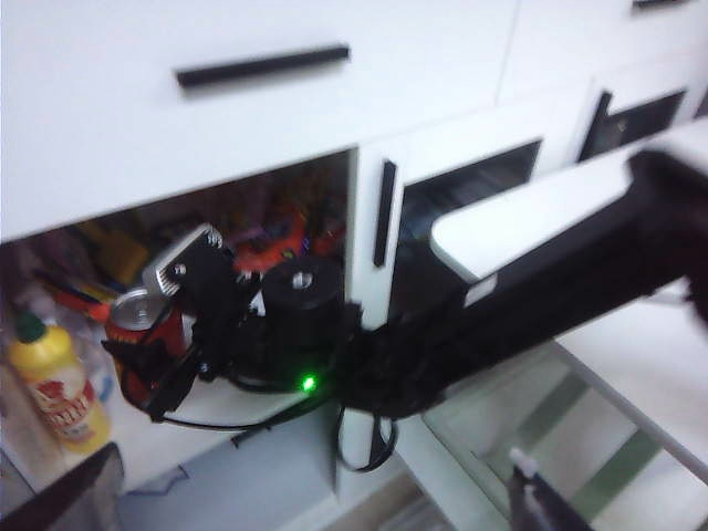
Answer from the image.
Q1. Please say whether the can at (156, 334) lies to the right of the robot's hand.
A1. no

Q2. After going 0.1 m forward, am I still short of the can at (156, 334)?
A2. yes

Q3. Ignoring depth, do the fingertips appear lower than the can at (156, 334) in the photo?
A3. yes

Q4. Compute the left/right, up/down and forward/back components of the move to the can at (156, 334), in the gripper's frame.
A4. 0.170 m left, 0.179 m down, 0.281 m forward

